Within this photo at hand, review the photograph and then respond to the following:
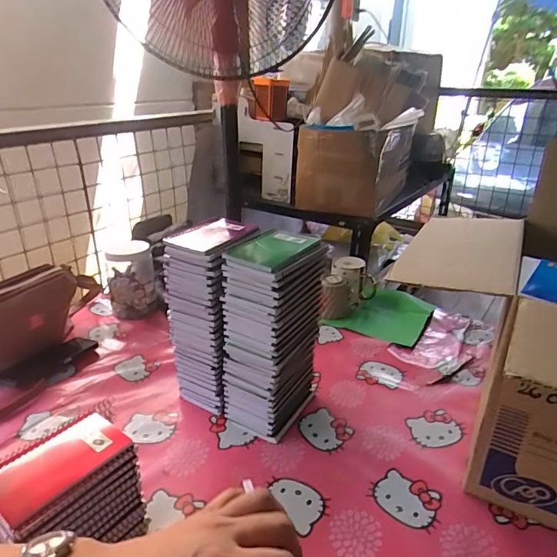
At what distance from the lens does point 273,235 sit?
65.4cm

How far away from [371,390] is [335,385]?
0.209 feet

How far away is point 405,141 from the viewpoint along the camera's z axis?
1.179 m

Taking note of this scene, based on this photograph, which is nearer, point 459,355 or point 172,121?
point 459,355

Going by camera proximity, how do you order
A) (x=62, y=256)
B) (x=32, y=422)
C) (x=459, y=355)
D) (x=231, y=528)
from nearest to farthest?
(x=231, y=528) → (x=32, y=422) → (x=459, y=355) → (x=62, y=256)

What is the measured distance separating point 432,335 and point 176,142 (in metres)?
0.843

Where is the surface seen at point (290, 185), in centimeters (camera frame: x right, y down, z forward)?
(3.3, -25.8, 120.8)

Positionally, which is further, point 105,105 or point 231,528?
point 105,105

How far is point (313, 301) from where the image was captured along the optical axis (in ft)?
2.135

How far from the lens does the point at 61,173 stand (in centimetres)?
96.5

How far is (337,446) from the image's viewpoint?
25.43 inches

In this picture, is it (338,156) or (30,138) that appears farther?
(338,156)

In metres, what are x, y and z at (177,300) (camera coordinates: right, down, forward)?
(-0.151, 0.033, 0.655)

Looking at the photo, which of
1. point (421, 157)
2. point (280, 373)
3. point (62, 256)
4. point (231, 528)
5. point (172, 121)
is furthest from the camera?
point (421, 157)

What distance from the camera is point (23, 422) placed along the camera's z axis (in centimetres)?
68.6

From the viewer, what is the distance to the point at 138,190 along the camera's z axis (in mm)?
1136

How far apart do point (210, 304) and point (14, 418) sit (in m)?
0.378

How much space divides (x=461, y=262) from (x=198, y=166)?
3.219 ft

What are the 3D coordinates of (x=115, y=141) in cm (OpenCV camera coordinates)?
(-39.4, -33.1, 105.5)

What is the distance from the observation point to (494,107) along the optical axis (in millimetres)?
1641

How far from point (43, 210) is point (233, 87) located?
0.494 meters

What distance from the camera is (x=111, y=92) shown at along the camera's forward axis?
237.3cm

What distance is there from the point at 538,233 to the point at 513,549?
441mm
